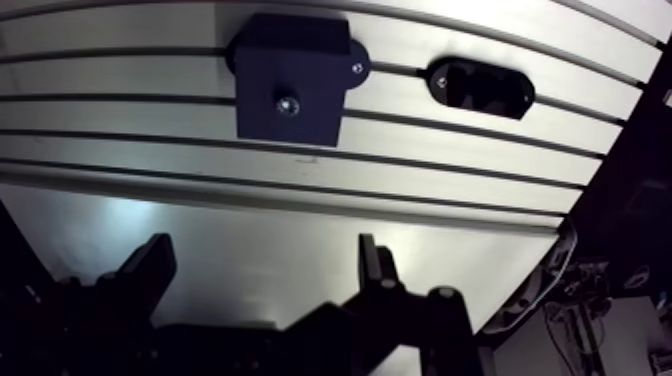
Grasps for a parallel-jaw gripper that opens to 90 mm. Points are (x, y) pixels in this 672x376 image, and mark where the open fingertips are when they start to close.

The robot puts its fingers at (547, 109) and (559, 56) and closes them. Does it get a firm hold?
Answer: No

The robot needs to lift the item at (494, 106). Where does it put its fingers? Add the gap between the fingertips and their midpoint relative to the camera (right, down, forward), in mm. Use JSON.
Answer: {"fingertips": [[465, 113], [473, 49]], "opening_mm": 63, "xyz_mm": [117, -98, 300]}

